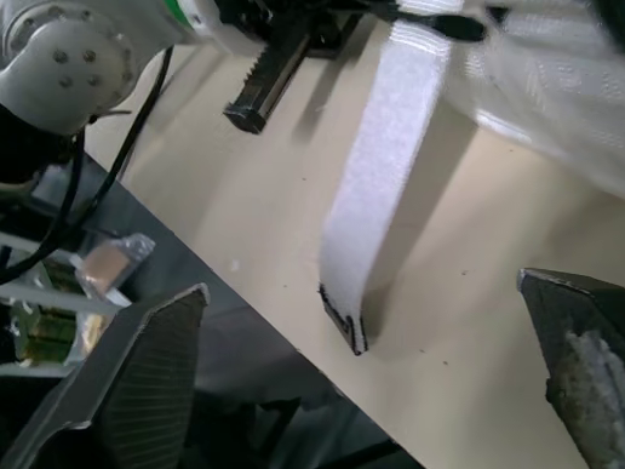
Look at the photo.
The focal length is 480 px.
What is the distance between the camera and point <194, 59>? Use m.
Roughly 0.299m
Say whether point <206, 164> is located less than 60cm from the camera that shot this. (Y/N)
Y
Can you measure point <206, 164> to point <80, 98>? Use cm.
Roughly 6.5cm
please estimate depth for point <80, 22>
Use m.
Roughly 0.205m
